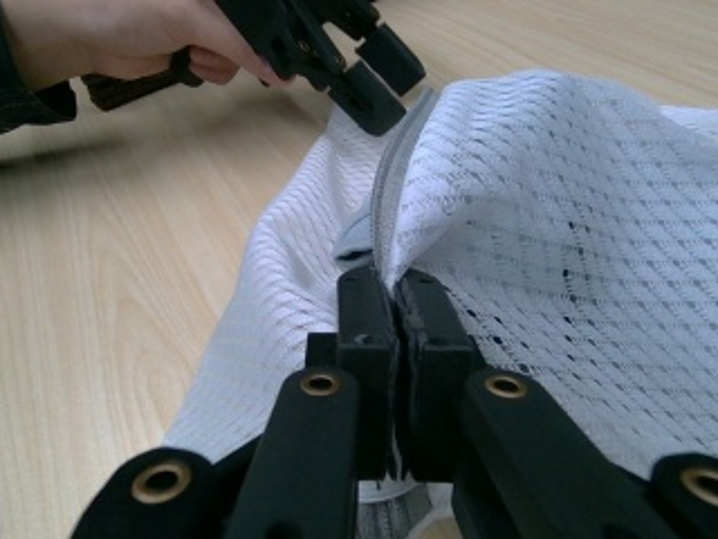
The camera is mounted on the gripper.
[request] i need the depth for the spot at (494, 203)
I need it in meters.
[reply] Roughly 0.143 m.
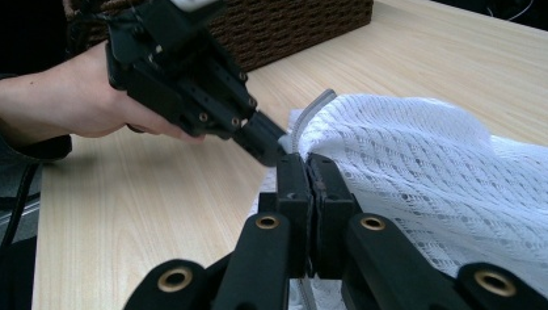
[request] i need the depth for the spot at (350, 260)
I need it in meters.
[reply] Roughly 0.070 m.
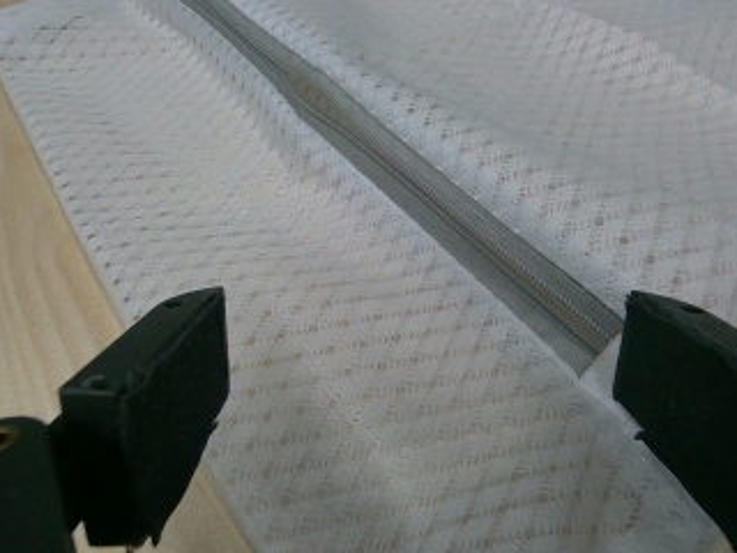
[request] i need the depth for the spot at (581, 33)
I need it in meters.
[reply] Roughly 0.186 m.
